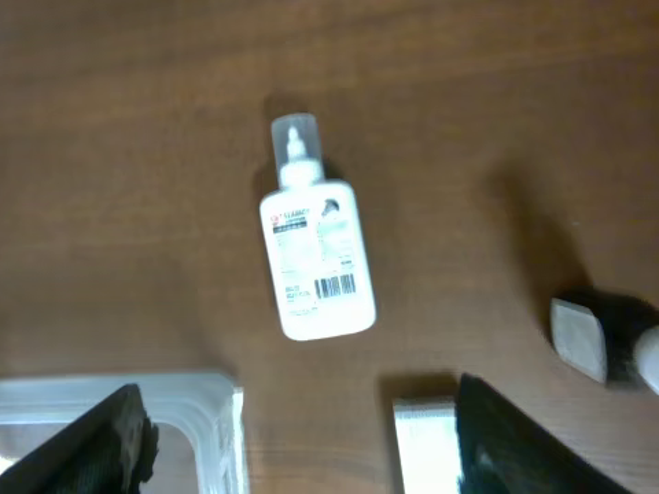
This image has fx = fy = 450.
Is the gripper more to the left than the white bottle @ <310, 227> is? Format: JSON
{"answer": true}
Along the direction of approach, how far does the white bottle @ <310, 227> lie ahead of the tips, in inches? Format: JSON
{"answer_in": 7.4}
